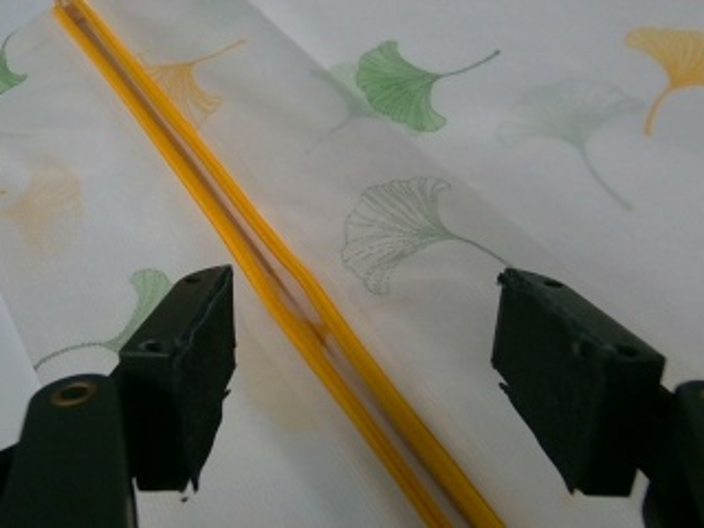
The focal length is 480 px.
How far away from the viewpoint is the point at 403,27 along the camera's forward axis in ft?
0.72

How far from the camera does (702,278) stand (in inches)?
6.34

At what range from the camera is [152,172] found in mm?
189

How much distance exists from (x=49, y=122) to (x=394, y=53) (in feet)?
0.52

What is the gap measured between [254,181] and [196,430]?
12.4 cm

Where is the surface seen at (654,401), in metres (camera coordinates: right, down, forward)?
(0.042, 0.019, 0.070)

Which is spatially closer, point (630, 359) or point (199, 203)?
point (630, 359)

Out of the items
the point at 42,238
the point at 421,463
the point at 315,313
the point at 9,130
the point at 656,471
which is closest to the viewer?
the point at 656,471

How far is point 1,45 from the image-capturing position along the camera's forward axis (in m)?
0.23

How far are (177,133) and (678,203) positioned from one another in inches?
7.52

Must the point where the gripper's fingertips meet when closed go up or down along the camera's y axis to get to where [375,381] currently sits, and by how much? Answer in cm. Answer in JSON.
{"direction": "down", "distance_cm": 3.0}

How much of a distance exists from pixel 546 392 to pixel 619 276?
98mm

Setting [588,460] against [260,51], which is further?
[260,51]

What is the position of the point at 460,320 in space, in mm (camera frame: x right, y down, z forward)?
(35, 18, 157)

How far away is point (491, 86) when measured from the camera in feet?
0.67

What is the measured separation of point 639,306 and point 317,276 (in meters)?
0.10

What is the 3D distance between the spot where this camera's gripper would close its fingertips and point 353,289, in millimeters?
50

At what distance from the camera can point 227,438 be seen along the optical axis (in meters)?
0.14

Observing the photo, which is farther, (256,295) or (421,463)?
(256,295)

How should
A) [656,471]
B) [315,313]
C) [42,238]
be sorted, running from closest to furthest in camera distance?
[656,471] → [315,313] → [42,238]

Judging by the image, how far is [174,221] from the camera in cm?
17.9

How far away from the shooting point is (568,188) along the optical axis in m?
0.18

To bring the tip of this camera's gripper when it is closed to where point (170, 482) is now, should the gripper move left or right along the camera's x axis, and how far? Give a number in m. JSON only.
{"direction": "left", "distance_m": 0.029}

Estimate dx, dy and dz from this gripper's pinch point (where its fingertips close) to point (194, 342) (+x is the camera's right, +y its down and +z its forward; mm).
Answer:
(-26, 6, -38)

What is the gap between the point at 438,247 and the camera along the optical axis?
16.9cm

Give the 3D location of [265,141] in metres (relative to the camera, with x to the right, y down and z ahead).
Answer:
(-0.035, -0.049, 0.192)

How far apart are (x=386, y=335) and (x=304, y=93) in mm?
112
